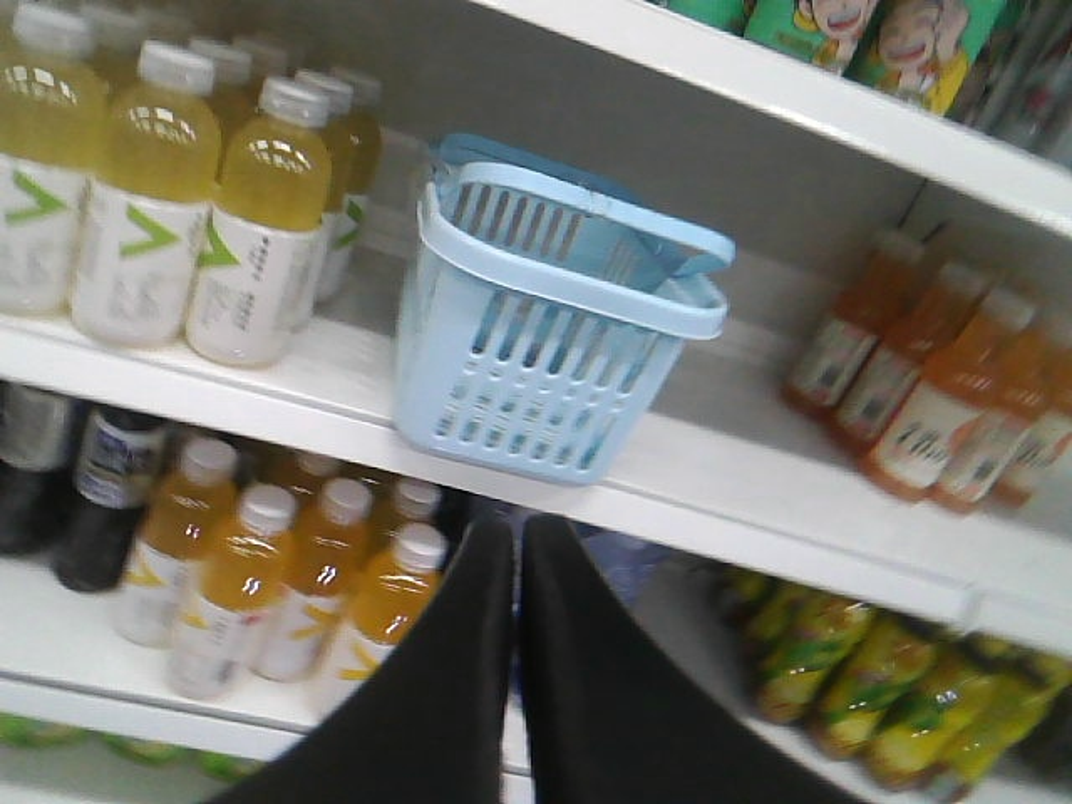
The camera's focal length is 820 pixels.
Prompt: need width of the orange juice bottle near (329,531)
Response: 2.0 in

